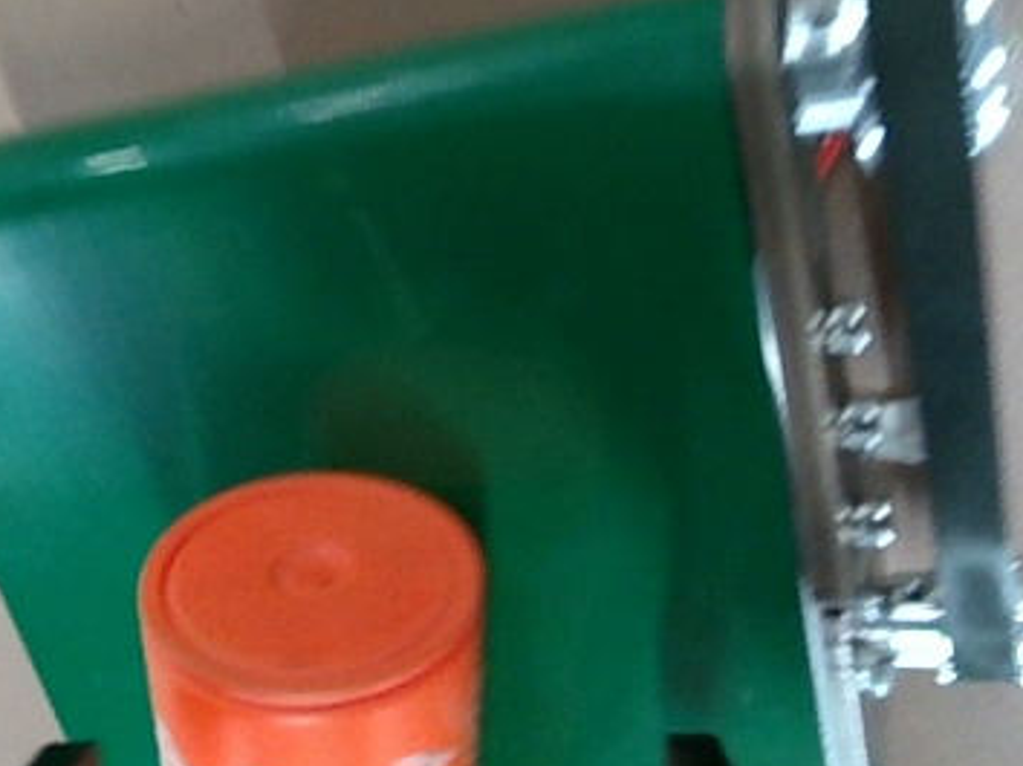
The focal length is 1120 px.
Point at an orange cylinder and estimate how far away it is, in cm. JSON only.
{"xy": [310, 602], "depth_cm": 14.3}
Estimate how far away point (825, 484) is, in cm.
14.5
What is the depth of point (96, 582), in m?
0.202
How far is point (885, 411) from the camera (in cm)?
14.7
